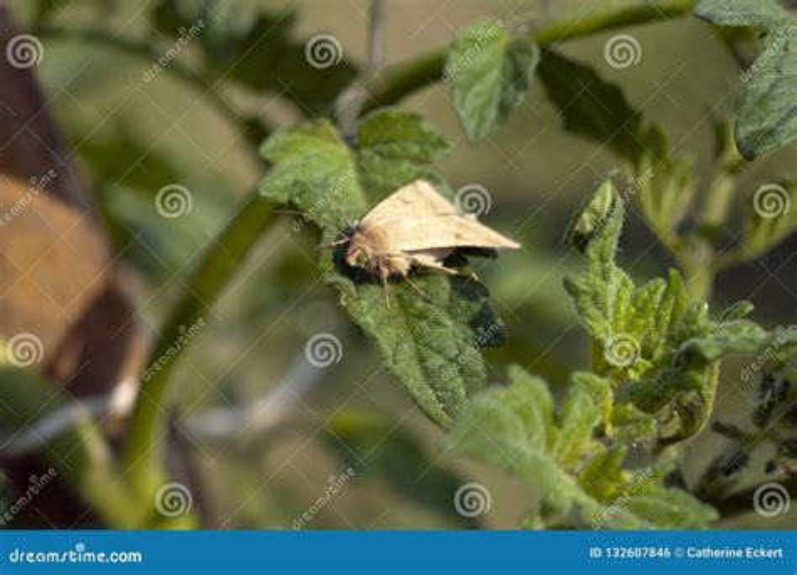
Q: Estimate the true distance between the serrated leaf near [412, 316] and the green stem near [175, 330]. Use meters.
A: about 0.045 meters
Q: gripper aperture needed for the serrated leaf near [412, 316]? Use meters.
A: about 0.017 meters
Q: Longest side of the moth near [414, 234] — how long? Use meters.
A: about 0.020 meters
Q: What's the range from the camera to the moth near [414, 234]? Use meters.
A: about 0.221 meters
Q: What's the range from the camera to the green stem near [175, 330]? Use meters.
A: about 0.249 meters
